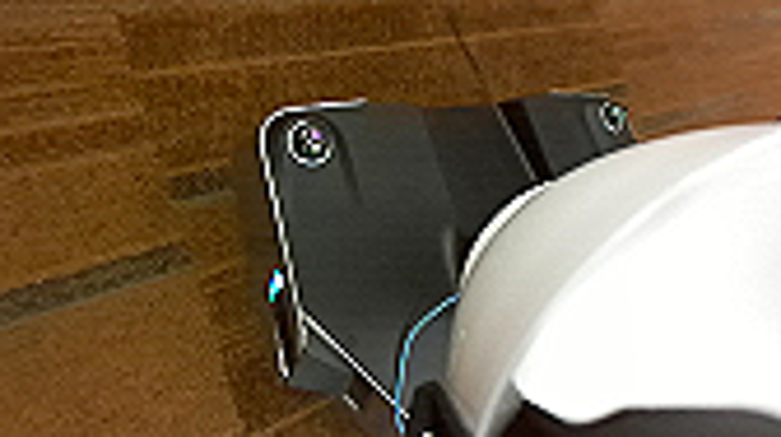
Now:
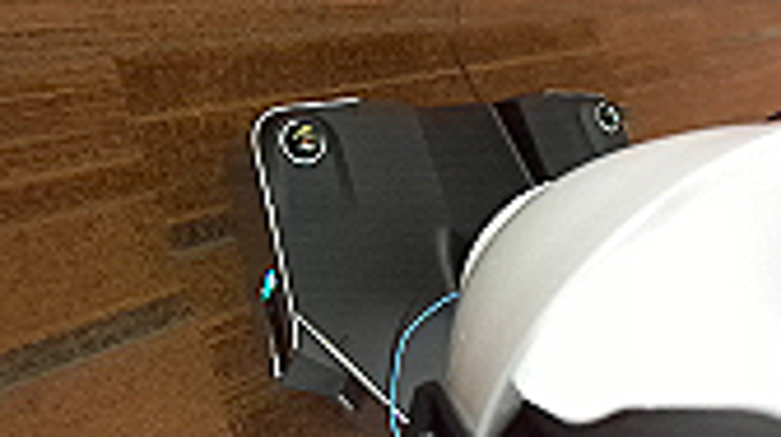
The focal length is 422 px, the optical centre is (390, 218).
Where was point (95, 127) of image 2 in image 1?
[97, 80]
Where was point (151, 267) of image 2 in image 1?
[151, 216]
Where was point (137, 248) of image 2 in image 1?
[137, 197]
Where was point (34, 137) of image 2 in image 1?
[37, 87]
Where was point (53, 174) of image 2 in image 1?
[55, 123]
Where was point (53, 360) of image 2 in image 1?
[55, 299]
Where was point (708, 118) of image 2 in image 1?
[708, 96]
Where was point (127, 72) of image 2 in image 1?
[128, 29]
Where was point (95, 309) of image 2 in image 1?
[95, 253]
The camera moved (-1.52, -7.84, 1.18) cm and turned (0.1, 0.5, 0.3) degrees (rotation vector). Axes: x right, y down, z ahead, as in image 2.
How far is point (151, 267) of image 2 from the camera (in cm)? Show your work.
Match in image 1: (151, 216)
Lens distortion: small
Corrected for the turn = (151, 216) rotated by (-0.1, -0.5, -0.3) degrees = (146, 218)
Shift in y = 218 - 267 = -49 px
Pixels from centre = 218 - 218 = 0 px
Depth = (focal length * move down - pixels from centre * move ahead) / shift = (422 * (-7.84) - 0 * 1.18) / (-49) = (-3308.48 - 0) / (-49) = -3308.48 / (-49) = 67.5 cm
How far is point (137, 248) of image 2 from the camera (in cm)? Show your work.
Match in image 1: (137, 197)
Lens distortion: small
Corrected for the turn = (137, 197) rotated by (-0.1, -0.5, -0.3) degrees = (132, 199)
Shift in y = 199 - 248 = -49 px
Pixels from centre = 199 - 218 = -19 px
Depth = (focal length * move down - pixels from centre * move ahead) / shift = (422 * (-7.84) - (-19) * 1.18) / (-49) = (-3308.48 - (-22.42)) / (-49) = -3286.06 / (-49) = 67.1 cm
